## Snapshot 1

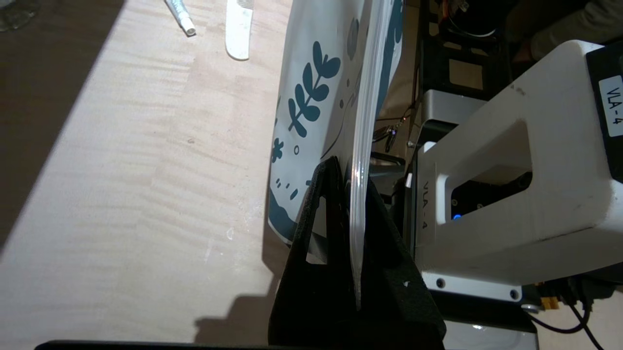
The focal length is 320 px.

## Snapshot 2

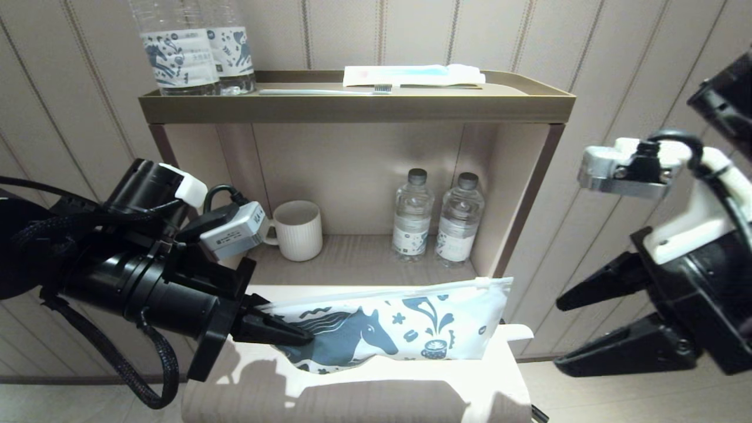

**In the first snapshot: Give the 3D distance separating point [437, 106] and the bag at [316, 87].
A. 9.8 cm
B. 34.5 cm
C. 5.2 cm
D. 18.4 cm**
B. 34.5 cm

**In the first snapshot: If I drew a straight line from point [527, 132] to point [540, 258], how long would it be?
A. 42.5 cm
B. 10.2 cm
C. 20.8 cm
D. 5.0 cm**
B. 10.2 cm

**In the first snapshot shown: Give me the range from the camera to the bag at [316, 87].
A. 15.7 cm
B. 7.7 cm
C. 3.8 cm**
A. 15.7 cm

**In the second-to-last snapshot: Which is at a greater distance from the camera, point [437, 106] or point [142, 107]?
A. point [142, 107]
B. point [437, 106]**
B. point [437, 106]

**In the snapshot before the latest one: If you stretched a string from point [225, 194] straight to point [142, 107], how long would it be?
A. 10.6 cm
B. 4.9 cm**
A. 10.6 cm

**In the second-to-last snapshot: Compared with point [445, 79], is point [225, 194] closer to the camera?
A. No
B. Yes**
B. Yes

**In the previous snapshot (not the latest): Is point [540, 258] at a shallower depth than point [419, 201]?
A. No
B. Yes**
B. Yes

